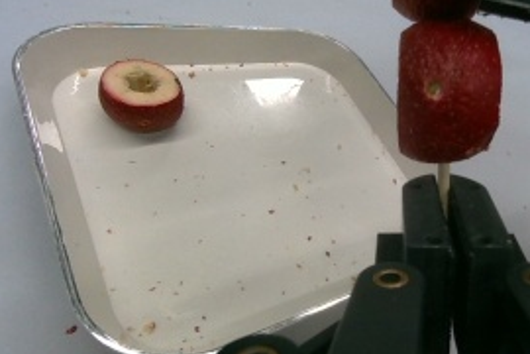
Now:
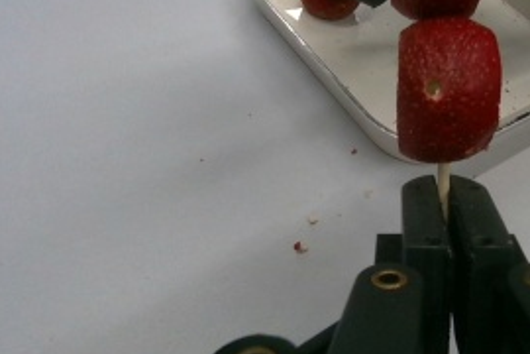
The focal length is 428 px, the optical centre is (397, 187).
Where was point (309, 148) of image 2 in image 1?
[2, 320]
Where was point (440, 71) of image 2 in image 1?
moved
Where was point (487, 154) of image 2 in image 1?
hidden
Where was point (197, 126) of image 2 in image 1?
out of view
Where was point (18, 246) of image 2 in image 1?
out of view
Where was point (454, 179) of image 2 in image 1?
on the gripper
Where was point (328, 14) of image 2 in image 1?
[132, 127]
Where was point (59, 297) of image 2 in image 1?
out of view
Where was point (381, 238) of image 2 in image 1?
on the gripper
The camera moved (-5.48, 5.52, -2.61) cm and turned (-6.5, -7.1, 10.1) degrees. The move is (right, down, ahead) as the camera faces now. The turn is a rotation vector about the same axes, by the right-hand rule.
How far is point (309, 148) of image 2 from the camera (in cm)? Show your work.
Match in image 1: (2, 320)
Lens distortion: small
Without the rotation = (2, 320) rotated by (6.5, 7.1, -10.1) degrees = (122, 313)
Parallax in x = 122 - 309 = -187 px
Pixels from centre = 122 - 397 = -275 px
Depth = (focal length · move right - pixels from centre · move ahead) / parallax = (428 · (-5.48) - (-275) · (-2.61)) / (-187) = (-2345.44 - 717.75) / (-187) = -3063.19 / (-187) = 16.4 cm
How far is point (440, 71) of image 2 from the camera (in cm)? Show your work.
Match in image 1: it moved, so can't triangulate
Depth ≈ 7.8 cm
